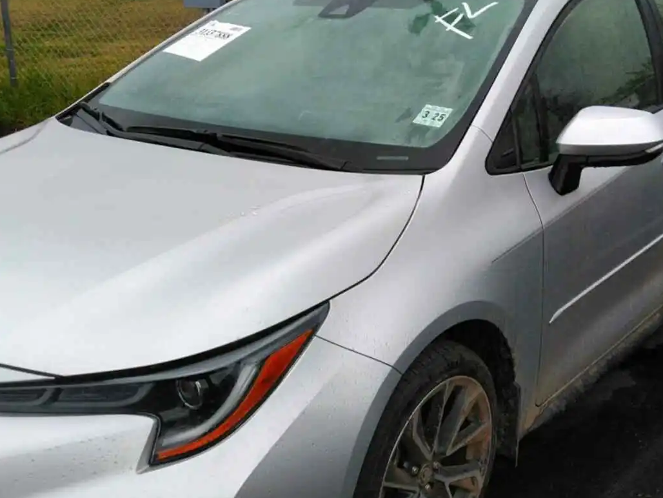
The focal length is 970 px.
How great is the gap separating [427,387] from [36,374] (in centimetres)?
96

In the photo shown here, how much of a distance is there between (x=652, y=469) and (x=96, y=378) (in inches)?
84.5

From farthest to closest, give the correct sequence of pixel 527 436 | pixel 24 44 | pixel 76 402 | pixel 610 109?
pixel 24 44 > pixel 527 436 > pixel 610 109 > pixel 76 402

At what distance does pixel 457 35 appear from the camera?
3.18 metres

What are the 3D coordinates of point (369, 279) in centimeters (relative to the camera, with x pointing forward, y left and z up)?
(233, -9, -7)

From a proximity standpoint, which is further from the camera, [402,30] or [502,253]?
[402,30]

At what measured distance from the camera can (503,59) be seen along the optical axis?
301cm

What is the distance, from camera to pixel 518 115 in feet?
9.68

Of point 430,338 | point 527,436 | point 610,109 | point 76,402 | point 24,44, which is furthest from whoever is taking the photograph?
point 24,44

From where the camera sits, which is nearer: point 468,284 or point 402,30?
point 468,284

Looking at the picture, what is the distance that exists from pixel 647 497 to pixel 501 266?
108 centimetres

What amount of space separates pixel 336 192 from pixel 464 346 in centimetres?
55

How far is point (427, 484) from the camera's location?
2.56 metres

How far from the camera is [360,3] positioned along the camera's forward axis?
348cm

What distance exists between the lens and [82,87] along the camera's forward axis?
8421 millimetres

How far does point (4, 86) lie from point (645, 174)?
663cm

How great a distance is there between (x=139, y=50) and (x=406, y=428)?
7786 millimetres

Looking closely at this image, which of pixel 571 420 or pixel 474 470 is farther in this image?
pixel 571 420

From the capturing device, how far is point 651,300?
3696 millimetres

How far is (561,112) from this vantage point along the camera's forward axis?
124 inches

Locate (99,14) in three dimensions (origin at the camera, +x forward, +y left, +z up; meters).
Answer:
(8.80, 2.11, 2.12)

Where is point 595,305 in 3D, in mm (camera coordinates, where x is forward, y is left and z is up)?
(3256, -882, -191)

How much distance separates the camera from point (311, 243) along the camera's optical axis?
7.71 ft
